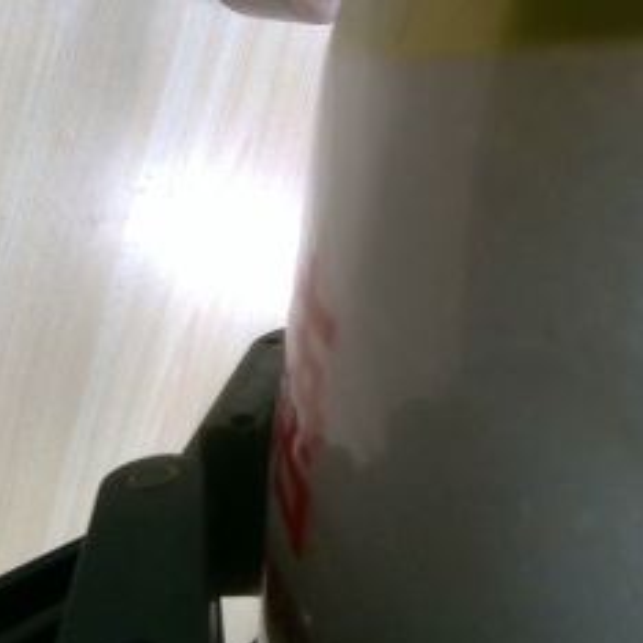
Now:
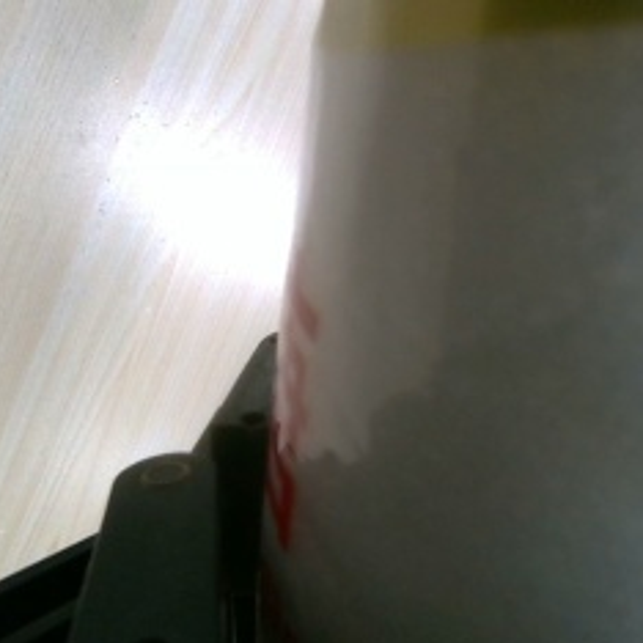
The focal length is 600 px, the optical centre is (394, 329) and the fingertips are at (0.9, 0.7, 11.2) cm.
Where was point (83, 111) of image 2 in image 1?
[90, 195]
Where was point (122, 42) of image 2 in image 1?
[118, 124]
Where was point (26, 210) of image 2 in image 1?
[47, 299]
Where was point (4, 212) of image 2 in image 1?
[26, 306]
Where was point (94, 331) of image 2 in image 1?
[128, 402]
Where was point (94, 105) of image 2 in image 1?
[100, 188]
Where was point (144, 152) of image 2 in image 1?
[154, 221]
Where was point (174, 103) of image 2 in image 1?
[176, 170]
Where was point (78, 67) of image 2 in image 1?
[80, 155]
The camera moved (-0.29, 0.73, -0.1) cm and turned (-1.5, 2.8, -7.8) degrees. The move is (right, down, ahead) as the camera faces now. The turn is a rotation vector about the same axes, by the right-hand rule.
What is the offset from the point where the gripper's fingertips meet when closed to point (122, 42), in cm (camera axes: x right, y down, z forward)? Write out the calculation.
Match in image 1: (118, 124)
Lens distortion: small
With the camera's turn undone = (118, 124) rotated by (1.5, -2.8, 7.8) degrees = (111, 62)
Parallax in y = 62 − 42 = 20 px
Pixels from centre = 62 − 329 = -267 px
Depth = (focal length × move down − pixels from centre × move ahead) ÷ parallax = (600 × 0.73 − (-267) × (-0.1)) ÷ 20 = (438 − 26.7) ÷ 20 = 411.3 ÷ 20 = 20.6 cm
Right of the camera ≈ -9.5 cm
Down from the camera ≈ -10.0 cm
From the fingertips = (right, down, depth) − fingertips = (-9.5, -10.0, 20.6) − (0.9, 0.7, 11.2) = (-10.4, -10.7, 9.4) cm
Is that point where the fingertips would close? no
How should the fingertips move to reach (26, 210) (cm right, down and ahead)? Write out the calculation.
Match in image 1: (47, 299)
Lens distortion: small
With the camera's turn undone = (47, 299) rotated by (1.5, -2.8, 7.8) degrees = (14, 232)
Parallax in y = 232 − 210 = 22 px
Pixels from centre = 232 − 329 = -97 px
Depth = (focal length × move down − pixels from centre × move ahead) ÷ parallax = (600 × 0.73 − (-97) × (-0.1)) ÷ 22 = (438 − 9.7) ÷ 22 = 428.3 ÷ 22 = 19.5 cm
Right of the camera = (x − centre x) × depth ÷ focal length = (26 − 394) × 19.5 ÷ 600 = -12.0 cm
Down from the camera = (y − centre y) × depth ÷ focal length = (210 − 329) × 19.5 ÷ 600 = -3.9 cm
From the fingertips = (right, down, depth) − fingertips = (-12.0, -3.9, 19.5) − (0.9, 0.7, 11.2) = (-12.9, -4.6, 8.3) cm
Is that point where the fingertips would close? no
